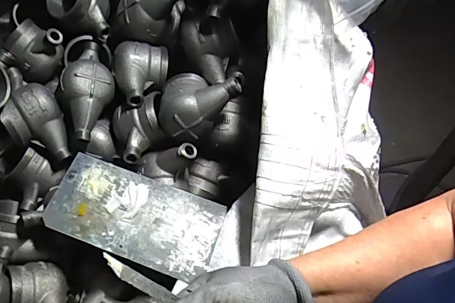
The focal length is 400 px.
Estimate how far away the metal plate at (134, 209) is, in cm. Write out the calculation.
Endpoints: (55, 190), (214, 249)
Actual span ≈ 24.2 cm
Span in the image = √((214 − 55)² + (249 − 190)²) = 170 px
Depth = focal length × actual span ÷ span in the image = 400 × 24.2 ÷ 170 = 56.9 cm
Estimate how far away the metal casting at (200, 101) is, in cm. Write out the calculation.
Endpoints: (161, 93), (240, 93)
Actual span ≈ 11.9 cm
Span in the image = 240 − 161 = 79 px
Depth = focal length × actual span ÷ span in the image = 400 × 11.9 ÷ 79 = 60.3 cm
